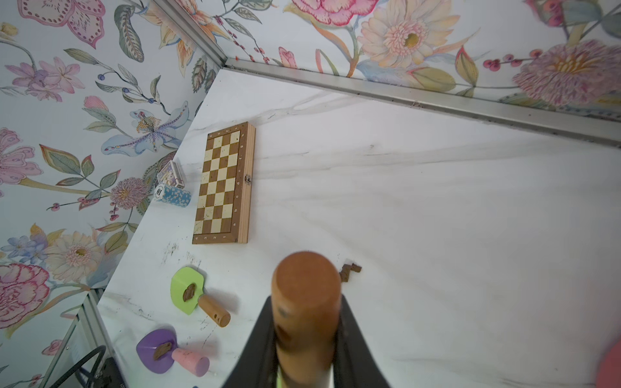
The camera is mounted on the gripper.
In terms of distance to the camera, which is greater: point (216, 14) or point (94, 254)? point (94, 254)
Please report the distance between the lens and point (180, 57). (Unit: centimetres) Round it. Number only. 59
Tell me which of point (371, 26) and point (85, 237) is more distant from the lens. point (85, 237)
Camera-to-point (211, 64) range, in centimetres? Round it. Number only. 65
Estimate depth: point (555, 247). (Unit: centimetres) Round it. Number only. 24
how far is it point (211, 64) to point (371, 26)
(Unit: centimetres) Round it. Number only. 52
